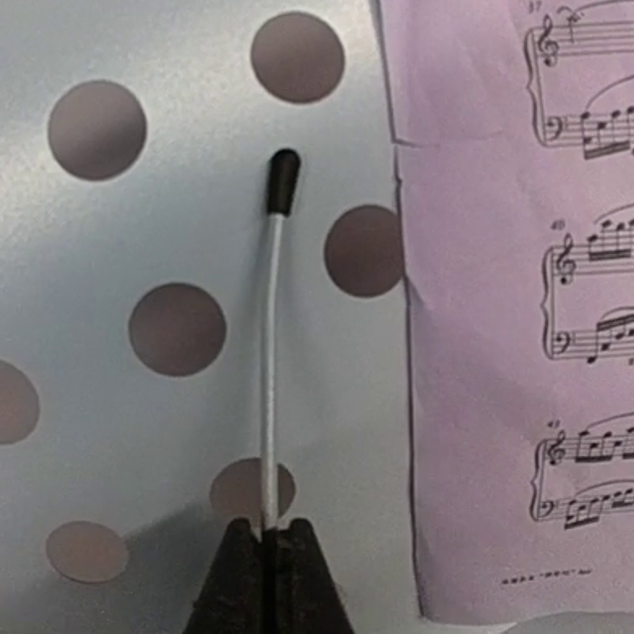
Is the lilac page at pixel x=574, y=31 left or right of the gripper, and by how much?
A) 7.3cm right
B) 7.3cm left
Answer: A
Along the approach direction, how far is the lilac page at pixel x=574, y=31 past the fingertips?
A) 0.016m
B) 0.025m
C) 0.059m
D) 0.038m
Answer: C
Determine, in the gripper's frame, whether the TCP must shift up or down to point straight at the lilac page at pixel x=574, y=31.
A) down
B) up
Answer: B
